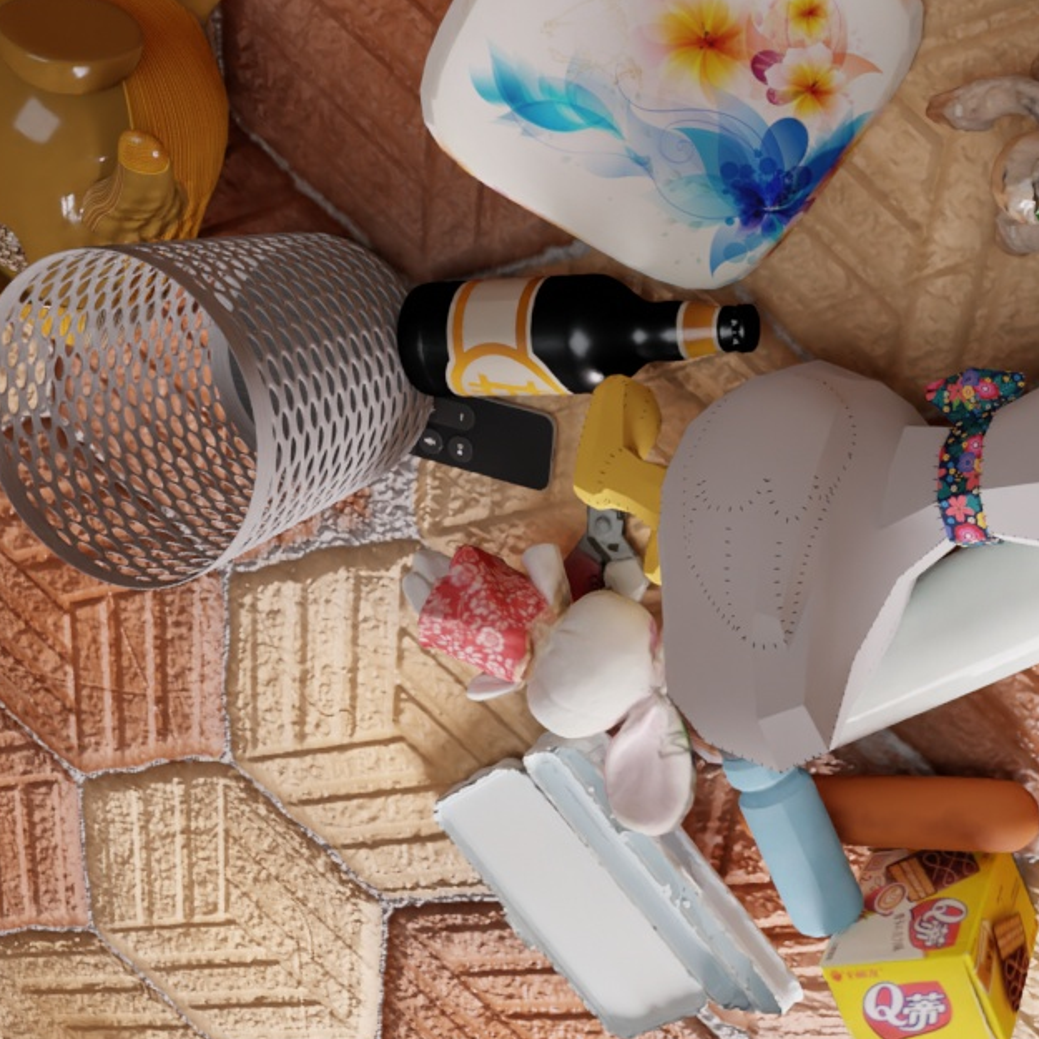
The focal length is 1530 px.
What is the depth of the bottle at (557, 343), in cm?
75.7
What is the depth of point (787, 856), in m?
0.771
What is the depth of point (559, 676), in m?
0.769
